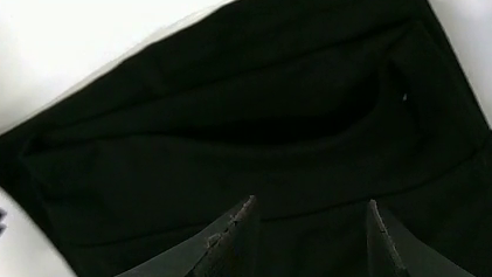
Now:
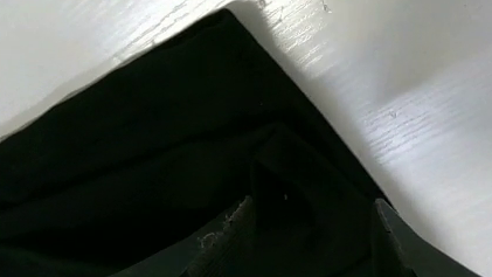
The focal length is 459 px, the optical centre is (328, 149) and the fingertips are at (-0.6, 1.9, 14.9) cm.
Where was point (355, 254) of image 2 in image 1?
[457, 157]
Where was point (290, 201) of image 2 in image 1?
[406, 103]
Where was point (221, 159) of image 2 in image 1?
[351, 63]
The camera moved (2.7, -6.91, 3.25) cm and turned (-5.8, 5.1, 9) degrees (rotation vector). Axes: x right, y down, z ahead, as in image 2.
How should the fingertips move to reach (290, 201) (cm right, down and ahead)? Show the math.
Match in image 1: (406, 103)
Lens distortion: small
With the camera's turn undone = (406, 103) rotated by (5.8, -5.1, -9) degrees = (354, 48)
Disparity in y = 48 - 201 = -153 px
Pixels from centre = 48 - 149 = -101 px
Depth = (focal length * move down - pixels from centre * move ahead) / disparity = (459 * (-6.91) - (-101) * 3.25) / (-153) = (-3171.69 - (-328.25)) / (-153) = -2843.44 / (-153) = 18.6 cm
Right of the camera = (x - centre x) * depth / focal length = (290 - 328) * 18.6 / 459 = -1.5 cm
Down from the camera = (y - centre y) * depth / focal length = (201 - 149) * 18.6 / 459 = 2.1 cm
From the fingertips = (right, down, depth) - fingertips = (-1.5, 2.1, 18.6) - (-0.6, 1.9, 14.9) = (-0.9, 0.2, 3.7) cm
Is that point where the fingertips would close? no
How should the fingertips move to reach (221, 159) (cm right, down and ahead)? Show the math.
Match in image 1: (351, 63)
Lens distortion: small
With the camera's turn undone = (351, 63) rotated by (5.8, -5.1, -9) degrees = (293, 14)
Disparity in y = 14 - 159 = -145 px
Pixels from centre = 14 - 149 = -135 px
Depth = (focal length * move down - pixels from centre * move ahead) / disparity = (459 * (-6.91) - (-135) * 3.25) / (-145) = (-3171.69 - (-438.75)) / (-145) = -2732.94 / (-145) = 18.8 cm
Right of the camera = (x - centre x) * depth / focal length = (221 - 328) * 18.8 / 459 = -4.4 cm
Down from the camera = (y - centre y) * depth / focal length = (159 - 149) * 18.8 / 459 = 0.4 cm
From the fingertips = (right, down, depth) - fingertips = (-4.4, 0.4, 18.8) - (-0.6, 1.9, 14.9) = (-3.8, -1.5, 3.9) cm
Is that point where the fingertips would close? no
